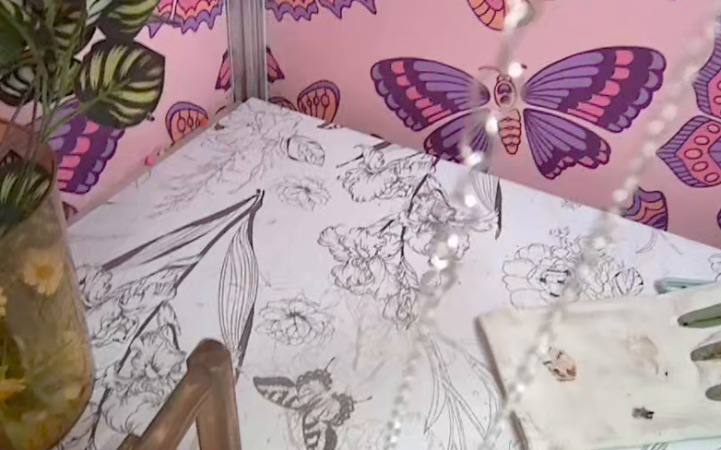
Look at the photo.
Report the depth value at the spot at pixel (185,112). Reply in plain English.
Looking through the camera, the spot at pixel (185,112) is about 77.2 cm away.

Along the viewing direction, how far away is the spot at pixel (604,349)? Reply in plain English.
The spot at pixel (604,349) appears at a camera distance of 50.0 cm.

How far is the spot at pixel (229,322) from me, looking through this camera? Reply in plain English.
In camera coordinates, the spot at pixel (229,322) has a depth of 52.1 cm.

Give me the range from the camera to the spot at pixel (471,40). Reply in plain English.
The camera depth at the spot at pixel (471,40) is 69.2 cm.

